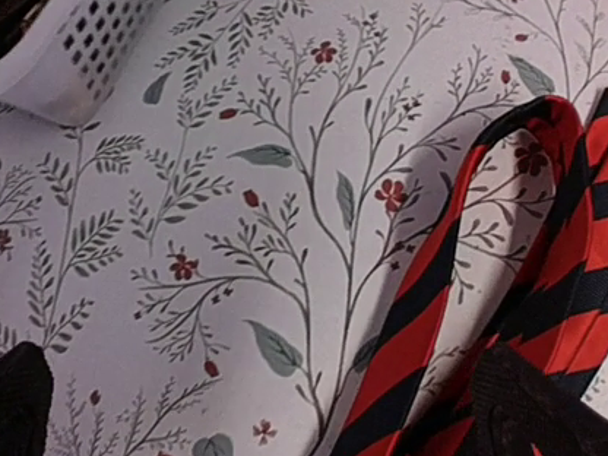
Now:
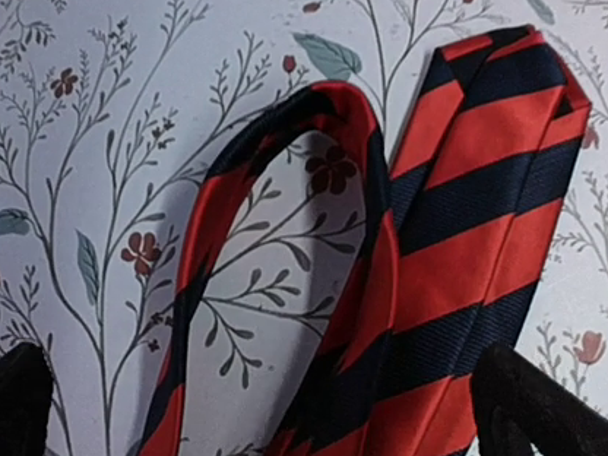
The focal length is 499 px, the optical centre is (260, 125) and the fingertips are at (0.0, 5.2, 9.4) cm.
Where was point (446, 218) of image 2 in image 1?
[606, 204]
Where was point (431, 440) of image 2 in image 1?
[581, 356]
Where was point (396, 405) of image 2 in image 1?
[569, 323]
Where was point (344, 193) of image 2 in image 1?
[538, 176]
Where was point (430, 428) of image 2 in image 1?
[581, 347]
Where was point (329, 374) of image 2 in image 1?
[525, 297]
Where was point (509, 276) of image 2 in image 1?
out of view
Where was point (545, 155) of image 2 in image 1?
out of view
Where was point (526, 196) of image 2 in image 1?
out of view
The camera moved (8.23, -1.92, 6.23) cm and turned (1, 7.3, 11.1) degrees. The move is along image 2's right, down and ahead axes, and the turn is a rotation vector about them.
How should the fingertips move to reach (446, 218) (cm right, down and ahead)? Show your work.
In image 1: (606, 204)
Lens distortion: too large to triangulate
Estimated depth ~ 15.6 cm
Right of the camera ~ 6.2 cm
Down from the camera ~ 3.1 cm
Offset = (right, down, depth) - fingertips = (6.2, 3.1, 15.6) - (0.0, 5.2, 9.4) = (6.2, -2.1, 6.2) cm
Would the fingertips close on that exact spot? no
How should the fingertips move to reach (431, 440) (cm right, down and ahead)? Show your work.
In image 1: (581, 356)
Lens distortion: too large to triangulate
Estimated depth ~ 12.7 cm
Right of the camera ~ 5.3 cm
Down from the camera ~ 9.7 cm
Offset = (right, down, depth) - fingertips = (5.3, 9.7, 12.7) - (0.0, 5.2, 9.4) = (5.3, 4.5, 3.3) cm
Would the fingertips close on that exact spot? no
